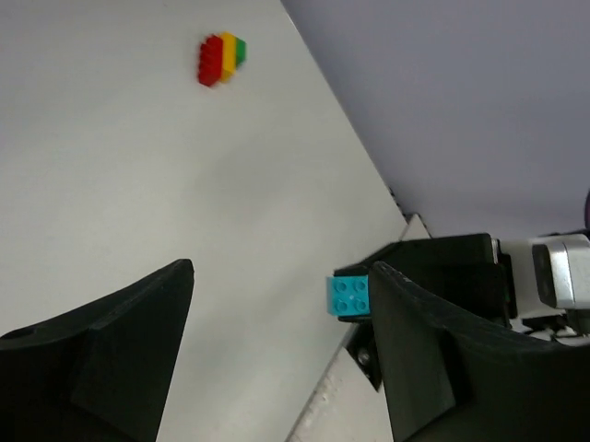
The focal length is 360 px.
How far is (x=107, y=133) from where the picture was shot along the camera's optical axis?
0.412 m

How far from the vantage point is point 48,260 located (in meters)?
0.353

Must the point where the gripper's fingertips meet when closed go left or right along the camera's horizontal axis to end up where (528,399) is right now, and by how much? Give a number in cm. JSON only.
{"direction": "right", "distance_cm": 4.1}

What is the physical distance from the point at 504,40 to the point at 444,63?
0.093m

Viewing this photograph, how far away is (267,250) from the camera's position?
53.6 centimetres

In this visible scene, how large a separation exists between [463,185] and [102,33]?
680 mm

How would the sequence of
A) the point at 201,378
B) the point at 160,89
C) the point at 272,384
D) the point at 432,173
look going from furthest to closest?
the point at 432,173, the point at 272,384, the point at 160,89, the point at 201,378

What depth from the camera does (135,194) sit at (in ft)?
1.380

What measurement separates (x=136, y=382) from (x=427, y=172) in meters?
0.766

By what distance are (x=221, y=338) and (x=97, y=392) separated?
0.402 meters

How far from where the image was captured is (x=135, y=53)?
1.481 feet

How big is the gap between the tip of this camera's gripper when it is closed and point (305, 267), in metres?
0.435

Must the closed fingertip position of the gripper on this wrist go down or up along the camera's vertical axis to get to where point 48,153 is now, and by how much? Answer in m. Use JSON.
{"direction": "up", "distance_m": 0.093}

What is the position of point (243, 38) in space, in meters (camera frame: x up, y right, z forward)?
(0.305, -0.077, 0.579)

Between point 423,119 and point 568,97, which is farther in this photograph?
point 423,119

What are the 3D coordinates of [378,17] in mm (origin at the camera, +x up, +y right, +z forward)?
(370, 154, 631)

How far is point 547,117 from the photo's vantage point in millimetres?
592

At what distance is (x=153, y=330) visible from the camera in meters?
0.107

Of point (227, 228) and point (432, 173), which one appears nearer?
point (227, 228)

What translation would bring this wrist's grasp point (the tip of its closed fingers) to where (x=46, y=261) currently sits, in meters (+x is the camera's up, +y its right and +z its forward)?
(-0.017, -0.236, 0.202)

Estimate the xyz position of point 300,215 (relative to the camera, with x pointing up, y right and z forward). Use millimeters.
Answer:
(18, 14, 592)

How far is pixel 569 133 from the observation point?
0.590 m

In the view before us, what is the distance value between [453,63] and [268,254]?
45.6 cm

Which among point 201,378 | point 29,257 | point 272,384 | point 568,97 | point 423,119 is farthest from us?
point 423,119

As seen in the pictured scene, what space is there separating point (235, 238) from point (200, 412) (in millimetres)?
221

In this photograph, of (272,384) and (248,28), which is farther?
(248,28)

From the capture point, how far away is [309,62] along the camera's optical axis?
68.0cm
